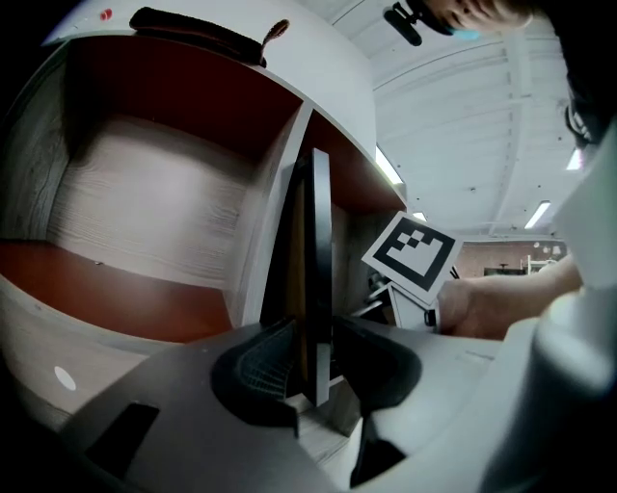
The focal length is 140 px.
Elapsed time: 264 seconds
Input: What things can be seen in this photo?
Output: There is a cabinet with open compartments, a dark flat object between black gripper fingers, a black and white square marker, a dark item on top of the cabinet, a person's arm and some ceiling lights.
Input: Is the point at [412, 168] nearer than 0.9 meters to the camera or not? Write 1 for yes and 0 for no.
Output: 0
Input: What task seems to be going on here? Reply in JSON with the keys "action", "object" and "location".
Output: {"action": "holding or moving with a gripper", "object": "dark flat object", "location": "cabinet compartment"}
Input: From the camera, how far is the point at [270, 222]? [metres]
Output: 0.089
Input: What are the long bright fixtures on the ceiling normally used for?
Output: They are normally used to light up the room.
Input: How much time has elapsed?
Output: The elapsed time is 264 seconds.
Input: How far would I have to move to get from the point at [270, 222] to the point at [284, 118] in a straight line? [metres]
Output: 0.132
